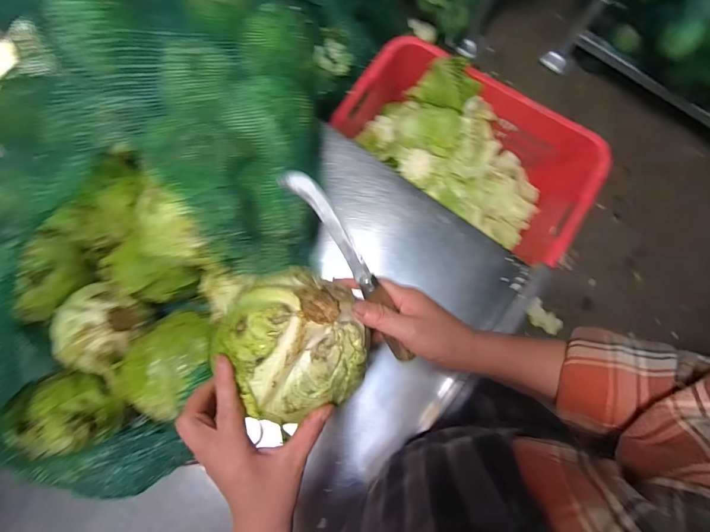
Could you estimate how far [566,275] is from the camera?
1378 millimetres

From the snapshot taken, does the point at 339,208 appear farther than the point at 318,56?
No

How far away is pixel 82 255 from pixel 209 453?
374 mm

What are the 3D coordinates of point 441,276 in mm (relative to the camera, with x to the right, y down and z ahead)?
(140, 18, 552)

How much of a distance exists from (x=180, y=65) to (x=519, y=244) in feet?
2.889

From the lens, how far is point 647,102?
136.0cm

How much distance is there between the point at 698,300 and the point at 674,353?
4.722ft

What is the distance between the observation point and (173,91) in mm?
487

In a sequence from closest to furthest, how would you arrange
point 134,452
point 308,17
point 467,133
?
point 134,452
point 467,133
point 308,17

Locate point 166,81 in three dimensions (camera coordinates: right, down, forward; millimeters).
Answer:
(-265, -259, 482)

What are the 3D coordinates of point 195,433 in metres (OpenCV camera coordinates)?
(-0.125, 0.131, 0.269)

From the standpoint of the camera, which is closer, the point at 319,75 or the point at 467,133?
the point at 467,133

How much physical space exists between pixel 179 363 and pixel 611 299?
1524 mm

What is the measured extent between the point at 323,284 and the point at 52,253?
40.0 centimetres

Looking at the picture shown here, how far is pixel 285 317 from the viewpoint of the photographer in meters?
0.275

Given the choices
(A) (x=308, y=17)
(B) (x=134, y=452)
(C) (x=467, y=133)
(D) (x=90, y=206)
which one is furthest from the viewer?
(A) (x=308, y=17)

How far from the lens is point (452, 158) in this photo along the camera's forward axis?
0.893 metres

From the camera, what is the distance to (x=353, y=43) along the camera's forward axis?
97.8 centimetres

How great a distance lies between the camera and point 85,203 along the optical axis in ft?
1.461

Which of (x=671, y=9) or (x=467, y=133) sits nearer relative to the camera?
(x=467, y=133)

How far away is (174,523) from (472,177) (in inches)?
36.24

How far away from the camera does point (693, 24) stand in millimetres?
1045

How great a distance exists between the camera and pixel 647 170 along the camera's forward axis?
135.7 cm
